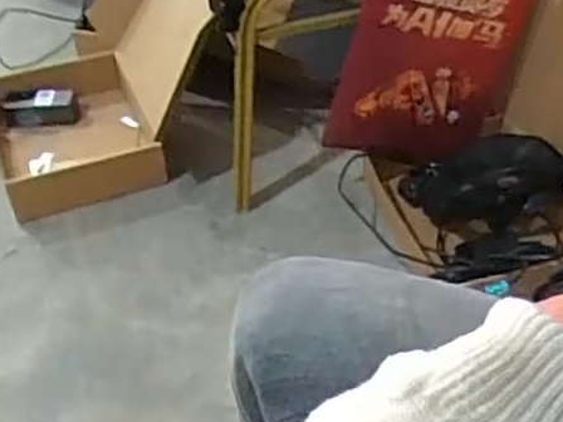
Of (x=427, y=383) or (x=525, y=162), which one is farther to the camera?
(x=525, y=162)

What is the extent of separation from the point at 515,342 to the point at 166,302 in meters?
0.975

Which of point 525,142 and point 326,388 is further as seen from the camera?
point 525,142

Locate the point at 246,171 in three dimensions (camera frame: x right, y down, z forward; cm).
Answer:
(-5.7, -6.7, 134.6)

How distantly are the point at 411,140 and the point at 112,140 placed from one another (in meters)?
0.642

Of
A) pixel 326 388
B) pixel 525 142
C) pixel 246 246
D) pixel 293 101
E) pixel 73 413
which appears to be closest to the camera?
pixel 326 388

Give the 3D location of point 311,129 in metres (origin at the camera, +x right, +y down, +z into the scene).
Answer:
(0.059, -0.160, 1.564)

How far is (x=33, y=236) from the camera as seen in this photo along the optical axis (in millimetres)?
1371

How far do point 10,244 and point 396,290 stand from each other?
40.49 inches

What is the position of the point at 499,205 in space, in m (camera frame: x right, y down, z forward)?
(0.348, -0.009, 1.244)

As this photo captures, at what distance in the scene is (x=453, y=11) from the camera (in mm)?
1213

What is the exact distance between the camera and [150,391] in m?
1.096

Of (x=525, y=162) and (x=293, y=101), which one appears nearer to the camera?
(x=525, y=162)

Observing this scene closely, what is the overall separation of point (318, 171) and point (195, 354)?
0.461 m

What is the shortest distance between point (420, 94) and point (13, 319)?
72.1cm

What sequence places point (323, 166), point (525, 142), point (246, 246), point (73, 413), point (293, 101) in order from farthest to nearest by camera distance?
point (293, 101)
point (323, 166)
point (246, 246)
point (525, 142)
point (73, 413)

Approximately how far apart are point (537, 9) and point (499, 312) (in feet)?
3.489

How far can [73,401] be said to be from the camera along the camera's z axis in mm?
1069

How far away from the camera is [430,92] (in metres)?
1.296

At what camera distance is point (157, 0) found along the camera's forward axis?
130.8 cm

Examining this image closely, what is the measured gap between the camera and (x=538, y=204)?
1.231 m

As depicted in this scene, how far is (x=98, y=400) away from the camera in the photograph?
1076 millimetres

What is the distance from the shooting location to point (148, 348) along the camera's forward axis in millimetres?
1144
